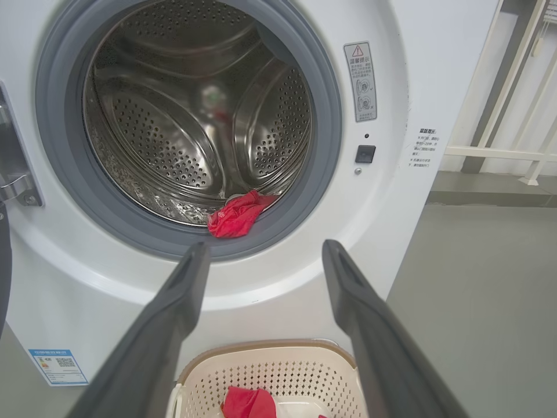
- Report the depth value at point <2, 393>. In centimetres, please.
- about 47.4 cm
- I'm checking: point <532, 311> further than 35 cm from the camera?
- yes
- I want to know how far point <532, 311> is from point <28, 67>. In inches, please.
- about 48.0 in
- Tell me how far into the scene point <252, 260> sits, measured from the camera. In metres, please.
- about 0.418 m
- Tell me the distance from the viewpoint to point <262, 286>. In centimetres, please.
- about 44.0 cm
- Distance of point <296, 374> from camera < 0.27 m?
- no
